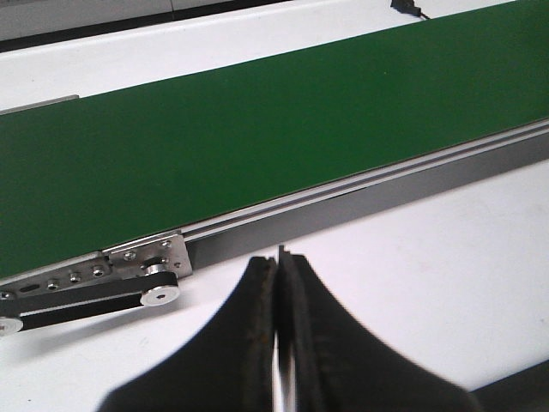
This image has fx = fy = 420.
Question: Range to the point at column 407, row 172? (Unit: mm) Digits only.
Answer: 335

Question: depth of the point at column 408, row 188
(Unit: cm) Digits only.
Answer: 39.3

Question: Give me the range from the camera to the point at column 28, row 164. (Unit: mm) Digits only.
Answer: 317

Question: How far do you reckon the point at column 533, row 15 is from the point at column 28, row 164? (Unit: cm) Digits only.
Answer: 48.3

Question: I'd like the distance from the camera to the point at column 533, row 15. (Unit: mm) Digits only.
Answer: 425

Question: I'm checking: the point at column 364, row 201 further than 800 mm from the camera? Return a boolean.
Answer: False

